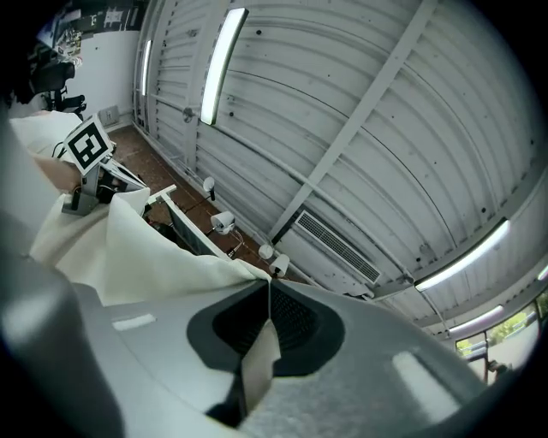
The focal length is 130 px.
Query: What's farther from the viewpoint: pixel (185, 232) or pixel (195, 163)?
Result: pixel (195, 163)
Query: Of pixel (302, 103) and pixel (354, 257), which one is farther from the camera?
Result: pixel (354, 257)
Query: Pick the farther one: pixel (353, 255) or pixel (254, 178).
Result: pixel (254, 178)
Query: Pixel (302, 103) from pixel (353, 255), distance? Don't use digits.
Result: five feet
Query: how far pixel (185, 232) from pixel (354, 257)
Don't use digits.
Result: six feet
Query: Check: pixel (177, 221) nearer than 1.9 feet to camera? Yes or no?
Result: no
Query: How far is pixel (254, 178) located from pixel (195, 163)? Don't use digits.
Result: five feet
